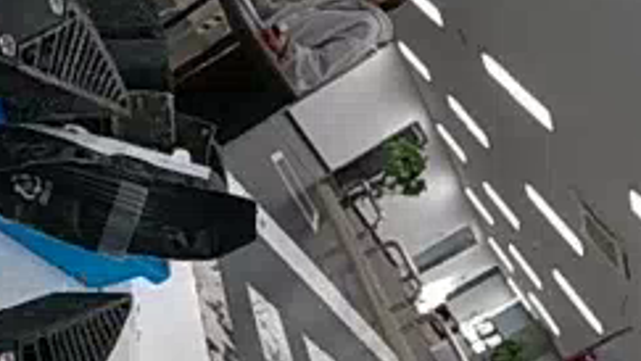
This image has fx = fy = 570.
(1) Estimate how far from the lens pixel (634, 151) is. A rough figure will do. Write numbers in words.
Solution: Four hundred fourteen centimetres.
(2) camera to pixel (381, 227) distance pls
A rough figure will do. Write numbers in words.
Solution: Eight hundred twenty-nine centimetres.
(3) For pixel (623, 40) and pixel (389, 322), whose distance to the camera is larger?
Solution: Pixel (389, 322).
